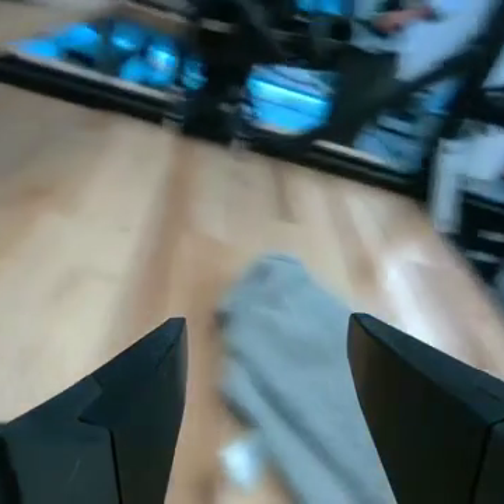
Is the gripper's aim off the grey cloth at column 290, row 391 by no more than 5 cm? Format: JSON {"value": false}
How far to go forward till I'm level with the grey cloth at column 290, row 391 (centimeters)? Format: JSON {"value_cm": 15.4}
